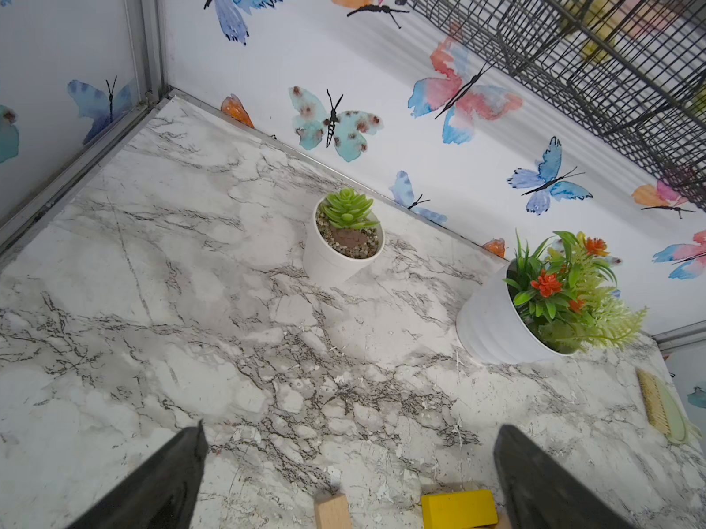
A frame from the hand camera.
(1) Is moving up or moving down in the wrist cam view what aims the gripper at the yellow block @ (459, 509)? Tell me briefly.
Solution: Down, in the camera frame.
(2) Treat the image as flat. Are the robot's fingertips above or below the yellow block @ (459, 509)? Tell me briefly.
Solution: The robot's fingertips appear above the yellow block @ (459, 509) in the image.
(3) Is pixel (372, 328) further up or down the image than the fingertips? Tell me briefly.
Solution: In the image, pixel (372, 328) appears further up.
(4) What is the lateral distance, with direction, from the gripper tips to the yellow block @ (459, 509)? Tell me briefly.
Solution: 0.125 metres to the right, approximately.
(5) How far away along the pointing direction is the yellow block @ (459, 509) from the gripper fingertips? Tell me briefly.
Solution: About 0.115 metres along the axis.
